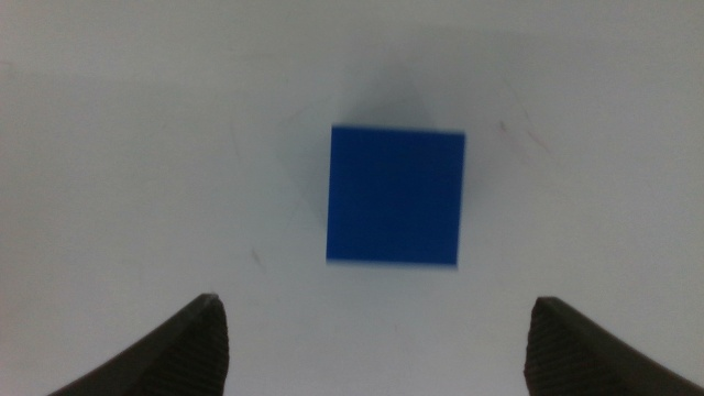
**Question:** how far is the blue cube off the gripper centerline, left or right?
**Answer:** 0.011 meters right

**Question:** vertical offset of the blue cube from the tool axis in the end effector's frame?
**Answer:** 0.008 meters up

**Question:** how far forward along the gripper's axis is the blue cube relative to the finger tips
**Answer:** 0.075 meters

